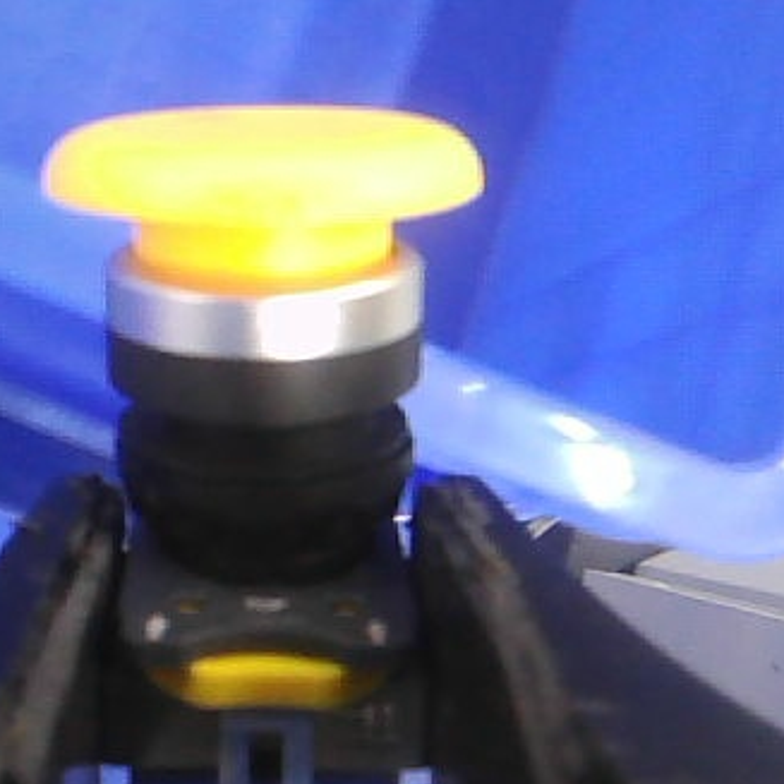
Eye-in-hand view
[INFO] the yellow button @ (243, 197) maximum length: 1.6 in
[INFO] the yellow button @ (243, 197) distance from viewpoint: 4.2 in
